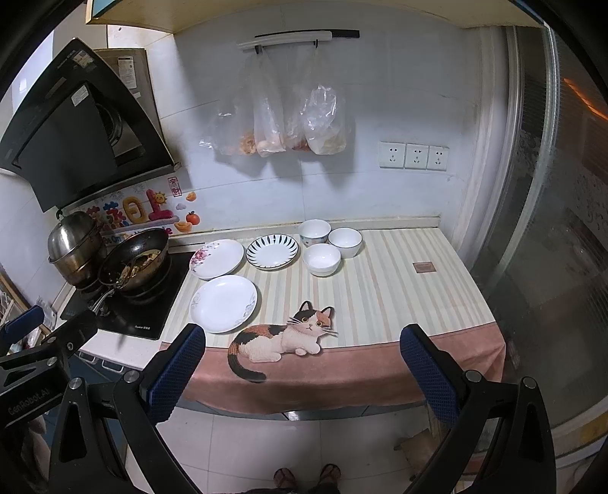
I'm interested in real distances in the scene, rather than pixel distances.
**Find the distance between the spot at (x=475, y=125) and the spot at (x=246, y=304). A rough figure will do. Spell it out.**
Nine hundred forty-three millimetres

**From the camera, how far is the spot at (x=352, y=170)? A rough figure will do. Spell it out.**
Seven hundred twenty-eight millimetres

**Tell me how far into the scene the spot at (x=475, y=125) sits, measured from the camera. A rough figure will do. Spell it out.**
Five hundred thirty millimetres

